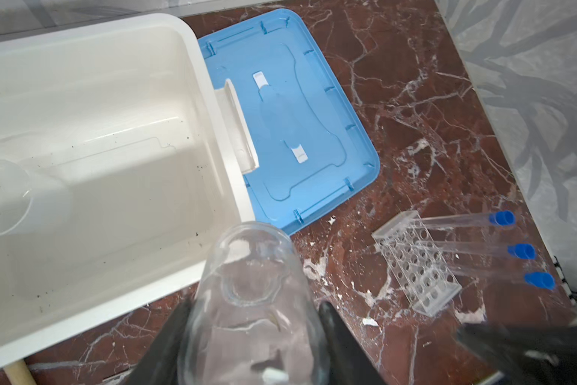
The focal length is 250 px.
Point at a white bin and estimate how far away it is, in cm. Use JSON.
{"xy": [93, 105], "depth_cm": 31.2}
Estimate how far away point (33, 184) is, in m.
0.35
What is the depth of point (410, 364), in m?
0.40
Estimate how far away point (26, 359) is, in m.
0.32
